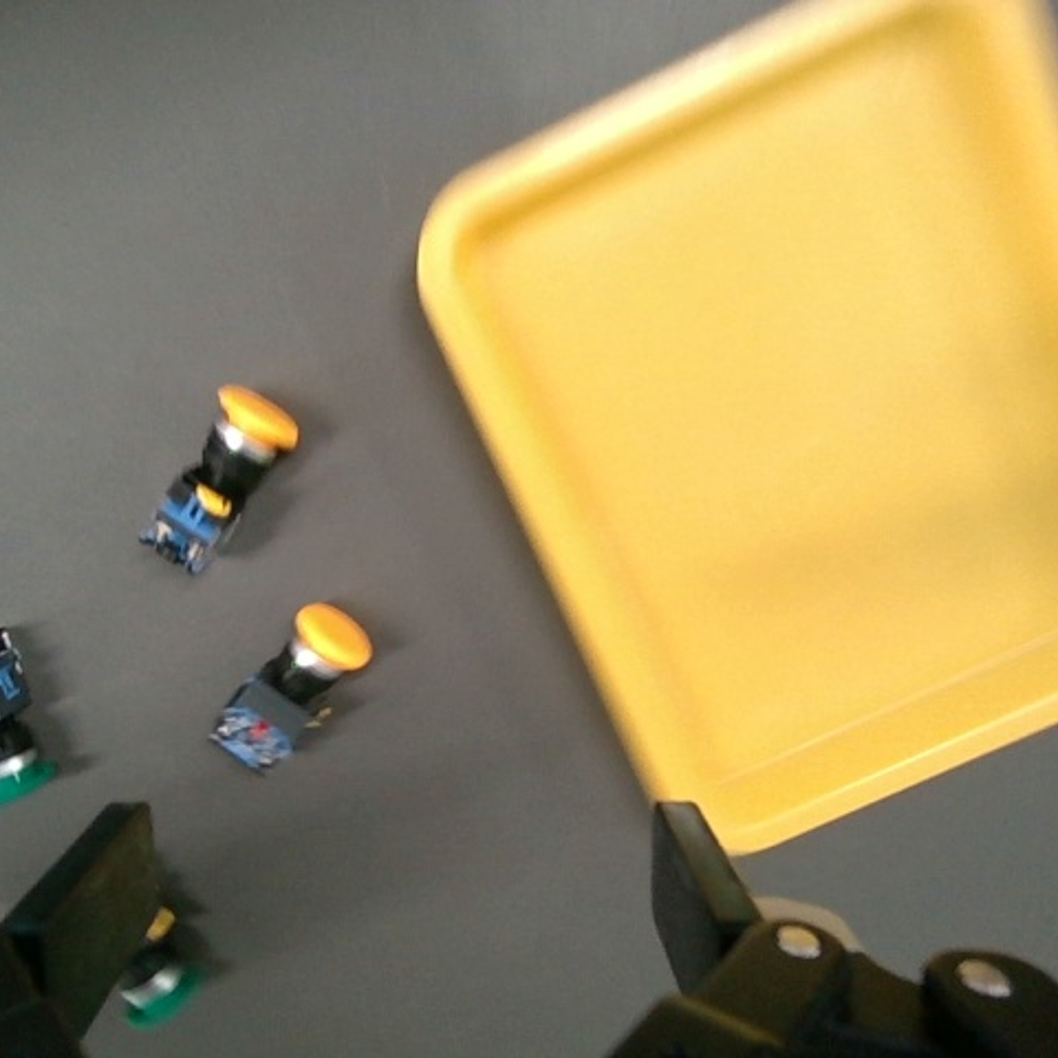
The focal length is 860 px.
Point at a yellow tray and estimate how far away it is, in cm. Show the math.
Position in the image: (832, 422)
Edges: (692, 57), (991, 749)
Size in pixels = sqrt((991 - 692)^2 + (749 - 57)^2) = 754 px
True size: about 33.9 cm
Depth = focal length * true size / size in pixels = 860 * 33.9 / 754 = 38.7 cm
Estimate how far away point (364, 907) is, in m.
0.45
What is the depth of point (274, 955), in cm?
45.2
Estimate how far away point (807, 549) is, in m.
0.41
